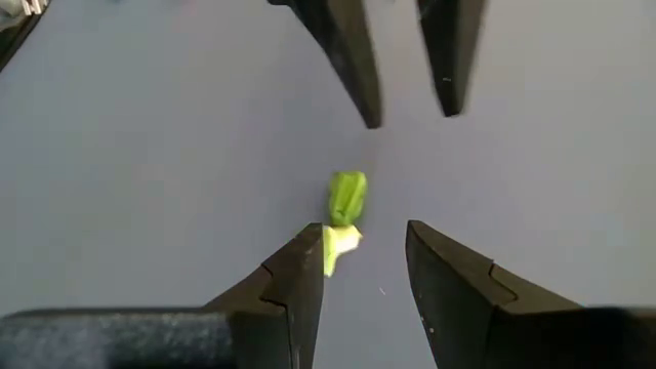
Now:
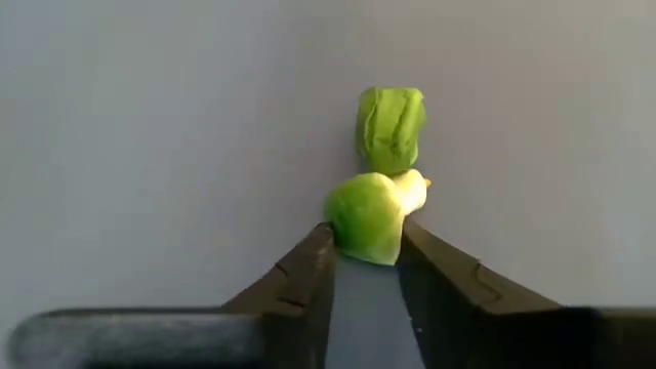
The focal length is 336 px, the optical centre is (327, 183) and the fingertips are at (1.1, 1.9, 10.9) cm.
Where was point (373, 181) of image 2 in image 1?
[326, 232]
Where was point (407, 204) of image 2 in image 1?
[341, 248]
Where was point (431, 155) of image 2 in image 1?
[372, 213]
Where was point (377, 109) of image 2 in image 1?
[338, 188]
